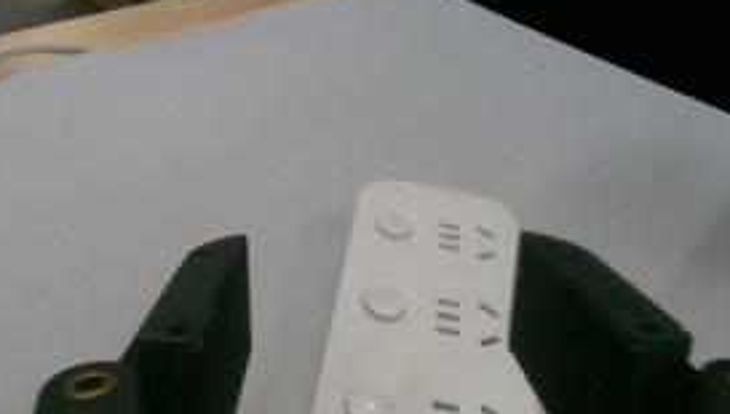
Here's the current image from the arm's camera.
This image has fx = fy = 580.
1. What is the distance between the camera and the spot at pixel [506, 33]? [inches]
roughly 19.0 in
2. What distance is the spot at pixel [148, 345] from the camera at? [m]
roughly 0.068 m
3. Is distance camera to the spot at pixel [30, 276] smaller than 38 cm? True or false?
true
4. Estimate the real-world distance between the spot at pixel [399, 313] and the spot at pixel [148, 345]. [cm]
roughly 13.3 cm
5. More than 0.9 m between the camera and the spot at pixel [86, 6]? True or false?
true
